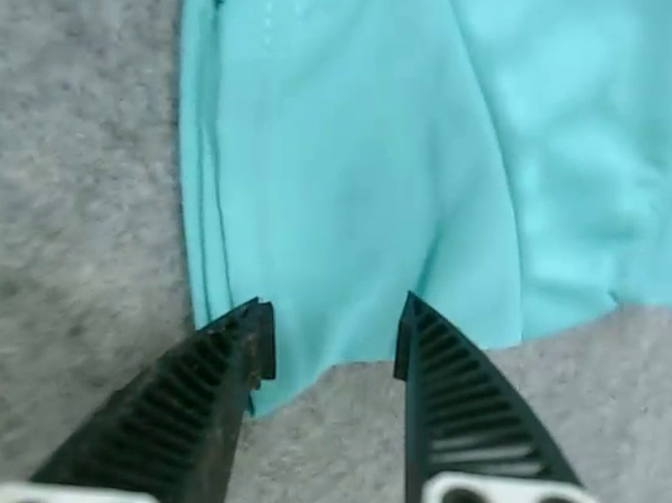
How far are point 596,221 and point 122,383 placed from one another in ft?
0.488

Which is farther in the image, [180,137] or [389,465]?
[389,465]

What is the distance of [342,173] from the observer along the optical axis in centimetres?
14.7

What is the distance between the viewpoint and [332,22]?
5.23 inches

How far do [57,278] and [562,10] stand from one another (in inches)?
5.69

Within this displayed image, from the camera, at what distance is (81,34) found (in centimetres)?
11.3

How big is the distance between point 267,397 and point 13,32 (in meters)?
0.105

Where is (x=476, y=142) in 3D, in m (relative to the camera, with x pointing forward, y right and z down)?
(0.156, 0.038, -0.029)

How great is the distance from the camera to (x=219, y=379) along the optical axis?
10.5cm

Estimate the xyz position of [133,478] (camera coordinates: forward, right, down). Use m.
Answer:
(0.081, -0.029, 0.032)

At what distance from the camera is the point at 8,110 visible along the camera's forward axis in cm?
11.3

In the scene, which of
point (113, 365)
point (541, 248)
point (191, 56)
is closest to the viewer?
point (191, 56)

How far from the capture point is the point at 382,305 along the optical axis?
0.165m

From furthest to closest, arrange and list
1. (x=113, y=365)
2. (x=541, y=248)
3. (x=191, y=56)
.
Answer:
(x=541, y=248) → (x=113, y=365) → (x=191, y=56)

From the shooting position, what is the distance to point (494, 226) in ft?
0.550

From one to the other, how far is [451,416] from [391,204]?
7.2cm

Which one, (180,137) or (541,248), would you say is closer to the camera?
(180,137)

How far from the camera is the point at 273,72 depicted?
0.434ft

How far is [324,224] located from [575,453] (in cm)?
17.0

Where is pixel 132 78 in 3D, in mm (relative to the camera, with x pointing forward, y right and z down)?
(120, -43, -37)

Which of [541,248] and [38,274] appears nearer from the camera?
[38,274]

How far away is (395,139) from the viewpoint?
14.9 cm

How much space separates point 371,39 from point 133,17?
5.5 centimetres
